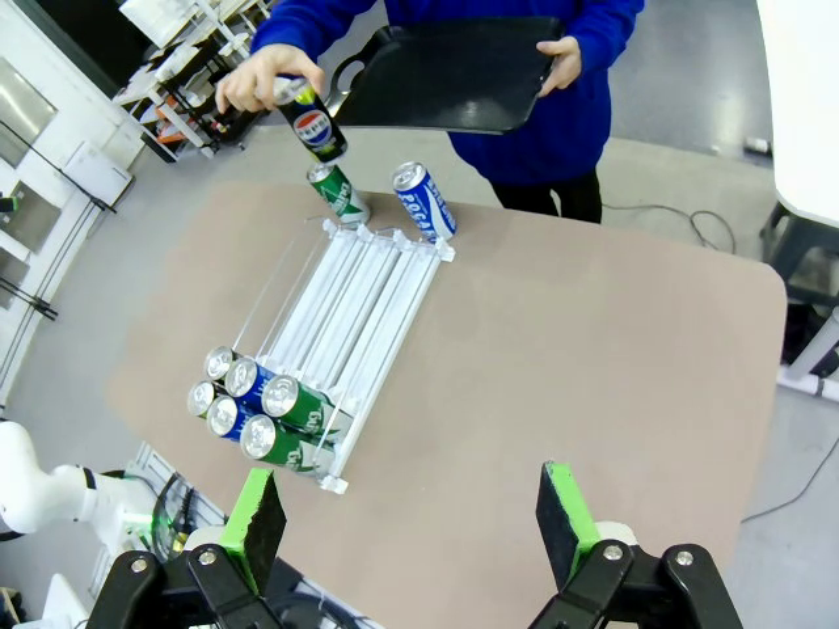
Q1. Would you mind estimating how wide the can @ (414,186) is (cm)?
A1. About 5.2 centimeters across.

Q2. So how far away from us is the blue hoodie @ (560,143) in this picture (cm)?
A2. About 86.0 centimeters from the camera.

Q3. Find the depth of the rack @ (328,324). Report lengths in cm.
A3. Close to 72.5 centimeters.

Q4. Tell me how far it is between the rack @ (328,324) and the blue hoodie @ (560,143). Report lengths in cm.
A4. I'd say 56.0 centimeters.

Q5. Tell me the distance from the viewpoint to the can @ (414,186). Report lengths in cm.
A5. Approximately 61.5 centimeters.

